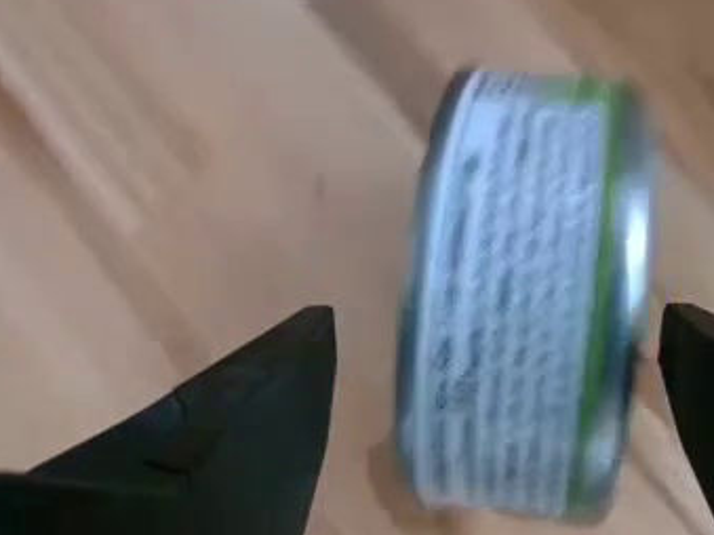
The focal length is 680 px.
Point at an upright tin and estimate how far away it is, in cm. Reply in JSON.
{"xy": [525, 325], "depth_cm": 9.4}
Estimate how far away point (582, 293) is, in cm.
9.2
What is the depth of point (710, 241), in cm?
16.8
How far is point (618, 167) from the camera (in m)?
0.096
